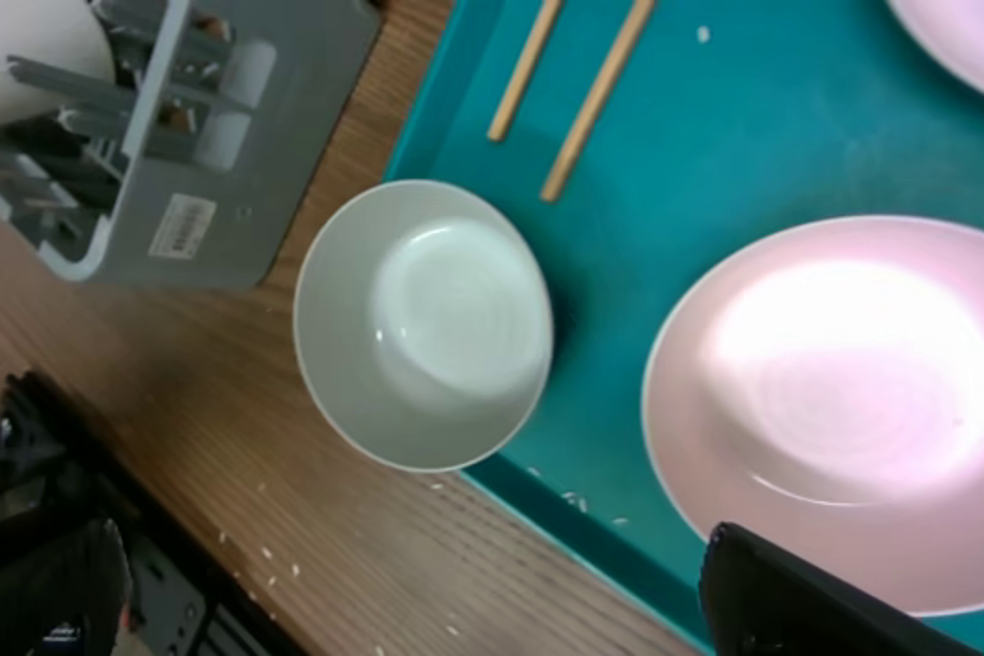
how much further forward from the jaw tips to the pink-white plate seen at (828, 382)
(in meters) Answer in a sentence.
Measured along the approach axis, the fingertips are short of the pink-white plate seen at (828, 382) by 0.115 m.
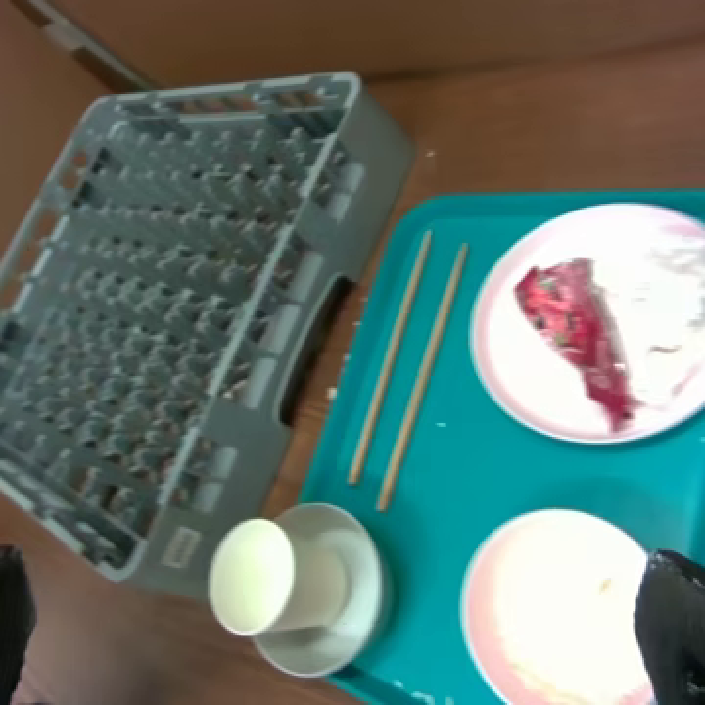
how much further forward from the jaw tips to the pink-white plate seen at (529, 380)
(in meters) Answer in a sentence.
Measured along the approach axis, the fingertips are short of the pink-white plate seen at (529, 380) by 0.351 m.
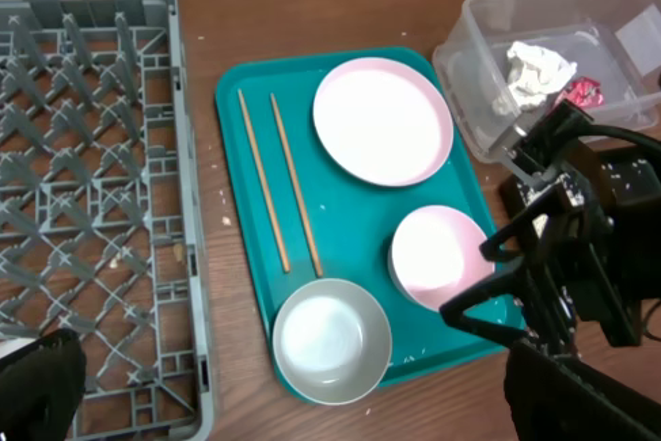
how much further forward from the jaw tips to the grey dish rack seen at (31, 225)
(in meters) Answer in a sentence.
Measured along the approach axis, the fingertips are short of the grey dish rack seen at (31, 225) by 0.311 m.
